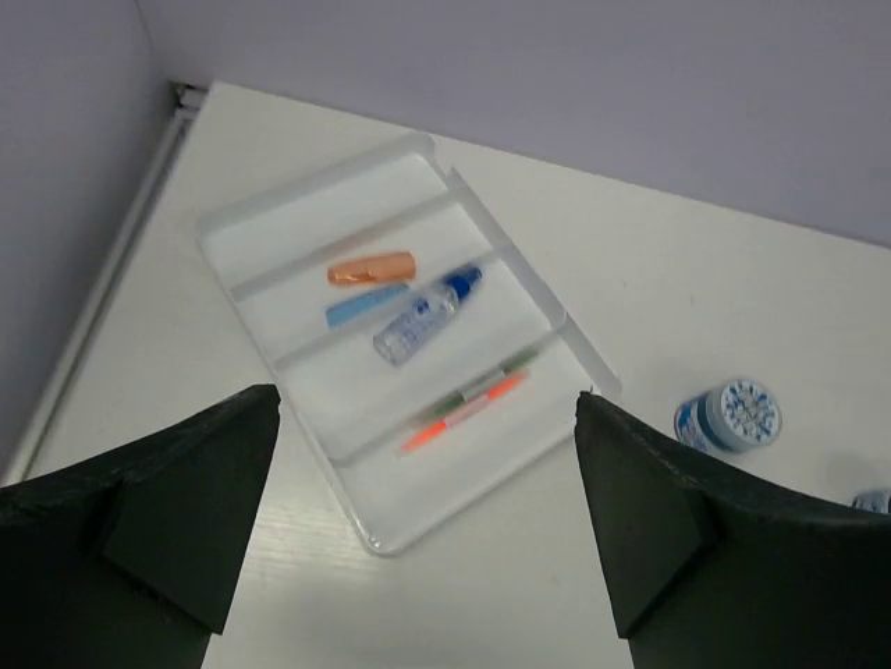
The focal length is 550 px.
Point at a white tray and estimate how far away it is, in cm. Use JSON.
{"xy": [270, 247], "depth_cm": 52.8}
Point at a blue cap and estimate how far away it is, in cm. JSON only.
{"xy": [462, 279], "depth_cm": 52.9}
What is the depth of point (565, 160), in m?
0.643
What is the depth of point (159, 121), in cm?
59.2
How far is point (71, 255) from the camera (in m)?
0.488
